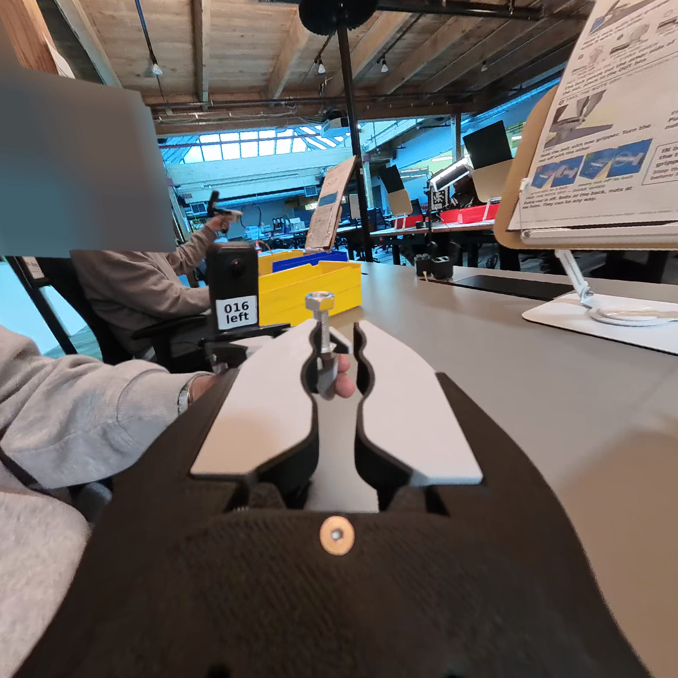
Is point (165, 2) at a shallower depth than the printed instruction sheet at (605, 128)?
no
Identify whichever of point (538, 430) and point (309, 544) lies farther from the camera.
point (538, 430)
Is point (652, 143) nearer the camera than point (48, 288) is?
yes
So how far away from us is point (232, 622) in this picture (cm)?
4.1 cm
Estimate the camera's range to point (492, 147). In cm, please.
177.1 cm
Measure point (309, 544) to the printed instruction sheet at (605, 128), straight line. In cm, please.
54.0 cm
